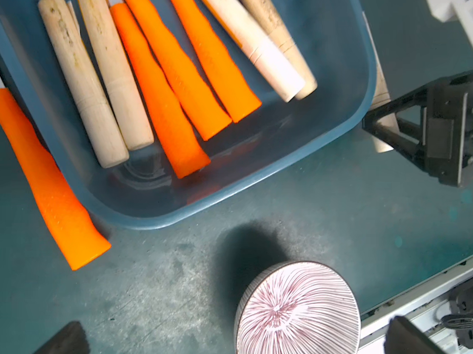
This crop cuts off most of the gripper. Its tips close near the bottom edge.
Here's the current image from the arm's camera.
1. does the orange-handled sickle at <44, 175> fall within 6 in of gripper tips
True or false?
false
